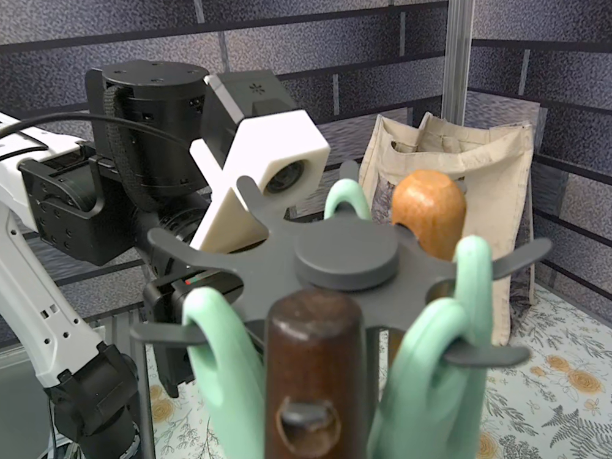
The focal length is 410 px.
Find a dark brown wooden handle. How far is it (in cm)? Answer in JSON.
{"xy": [317, 423], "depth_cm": 7.5}
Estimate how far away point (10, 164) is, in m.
0.324
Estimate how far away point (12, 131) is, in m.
0.331
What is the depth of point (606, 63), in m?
0.620
